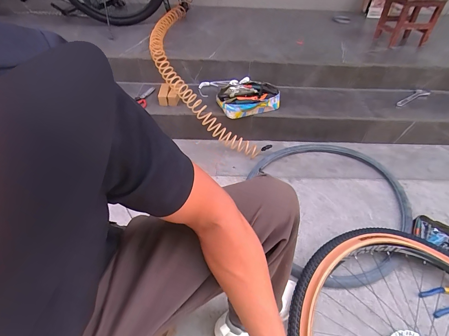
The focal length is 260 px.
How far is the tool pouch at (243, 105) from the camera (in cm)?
135.2
